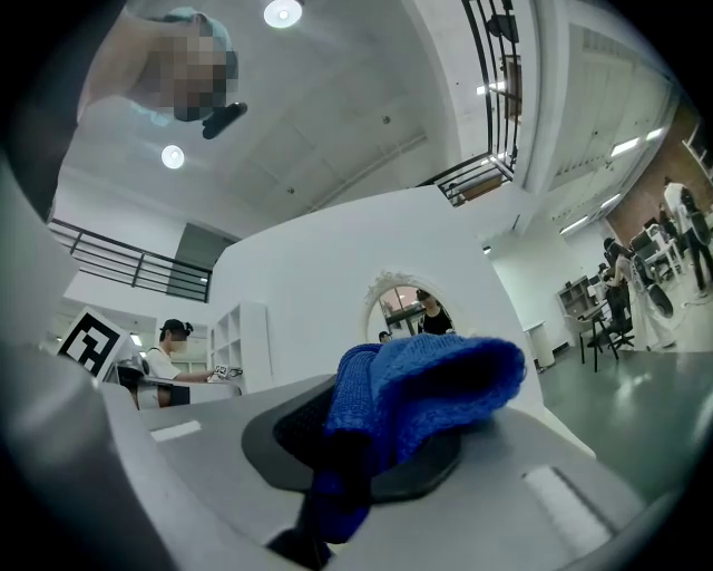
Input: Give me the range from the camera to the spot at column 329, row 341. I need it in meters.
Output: The depth is 1.04 m.
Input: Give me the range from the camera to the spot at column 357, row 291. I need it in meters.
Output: The depth is 1.02 m.
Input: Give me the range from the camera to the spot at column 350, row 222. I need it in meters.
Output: The depth is 1.20 m.
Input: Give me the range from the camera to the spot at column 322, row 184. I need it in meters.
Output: The depth is 4.32 m.
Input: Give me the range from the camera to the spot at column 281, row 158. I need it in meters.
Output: The depth is 3.35 m.
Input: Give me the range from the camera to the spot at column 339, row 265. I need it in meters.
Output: The depth is 1.15 m.
